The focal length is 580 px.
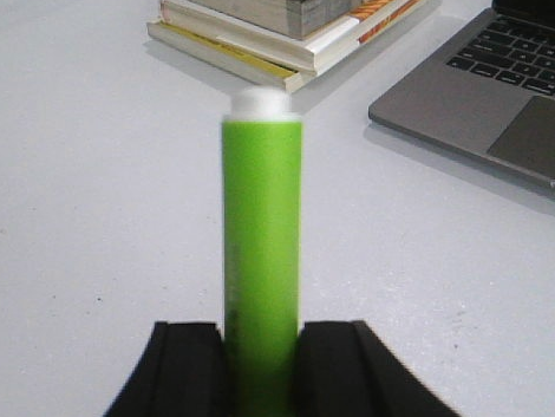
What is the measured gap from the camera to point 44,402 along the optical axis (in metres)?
0.246

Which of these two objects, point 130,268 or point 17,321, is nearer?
point 17,321

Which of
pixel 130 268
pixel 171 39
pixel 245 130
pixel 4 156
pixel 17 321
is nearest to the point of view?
pixel 245 130

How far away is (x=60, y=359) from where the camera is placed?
0.262 meters

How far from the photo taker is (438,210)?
34.1cm

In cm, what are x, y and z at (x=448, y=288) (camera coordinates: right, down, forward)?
(8.6, 4.0, 29.8)

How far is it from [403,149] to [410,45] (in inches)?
5.70

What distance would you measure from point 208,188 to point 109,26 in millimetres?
244

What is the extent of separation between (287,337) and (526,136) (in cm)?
32.3

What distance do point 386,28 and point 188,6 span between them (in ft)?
0.534

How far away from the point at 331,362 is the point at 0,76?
431mm

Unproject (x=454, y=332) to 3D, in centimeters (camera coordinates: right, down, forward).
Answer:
(8.3, 5.8, 27.9)

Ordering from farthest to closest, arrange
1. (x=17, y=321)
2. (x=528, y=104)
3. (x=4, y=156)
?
1. (x=528, y=104)
2. (x=4, y=156)
3. (x=17, y=321)

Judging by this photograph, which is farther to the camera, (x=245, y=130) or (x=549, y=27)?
(x=549, y=27)

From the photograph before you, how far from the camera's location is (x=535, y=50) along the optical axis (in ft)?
1.526

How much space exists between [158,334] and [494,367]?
0.669 ft

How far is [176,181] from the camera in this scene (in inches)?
14.04

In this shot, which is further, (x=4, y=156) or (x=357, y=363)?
(x=4, y=156)

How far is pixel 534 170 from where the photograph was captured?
0.356 metres

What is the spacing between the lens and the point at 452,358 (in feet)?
0.880

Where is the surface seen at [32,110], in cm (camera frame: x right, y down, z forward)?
(-17.6, -7.0, 41.1)

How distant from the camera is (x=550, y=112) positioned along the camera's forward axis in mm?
401

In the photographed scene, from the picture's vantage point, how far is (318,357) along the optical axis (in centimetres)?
10.2
